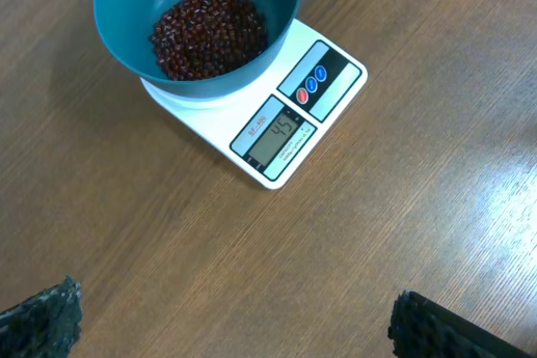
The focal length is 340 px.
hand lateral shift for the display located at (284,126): Right 40 mm.
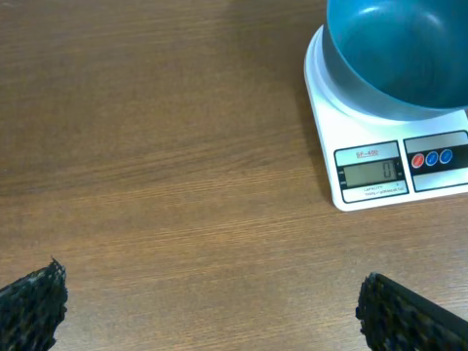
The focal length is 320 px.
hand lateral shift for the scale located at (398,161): Right 183 mm.
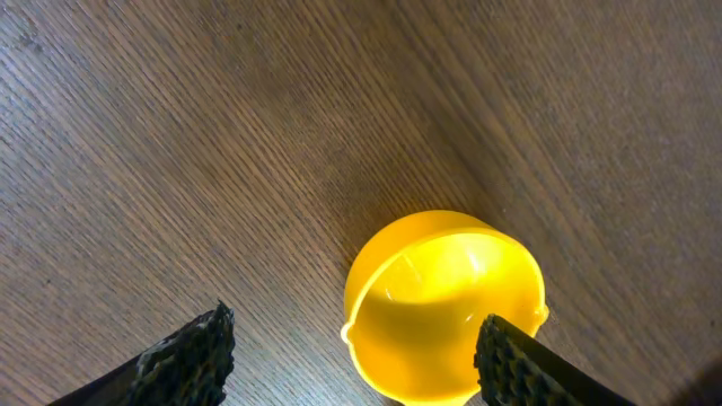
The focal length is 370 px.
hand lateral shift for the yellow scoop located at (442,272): Right 32 mm.
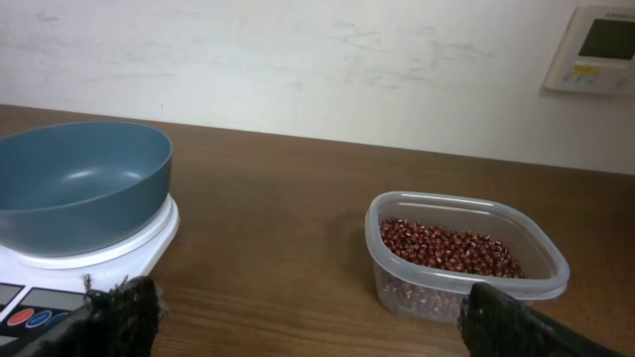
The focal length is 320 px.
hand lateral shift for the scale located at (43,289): Left 222 mm.
